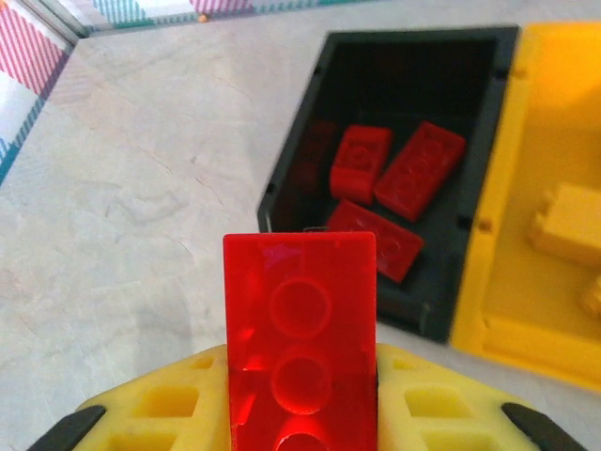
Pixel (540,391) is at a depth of 0.21 metres.
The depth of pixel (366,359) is 0.07 metres.
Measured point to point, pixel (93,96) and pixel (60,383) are 0.36 metres apart.
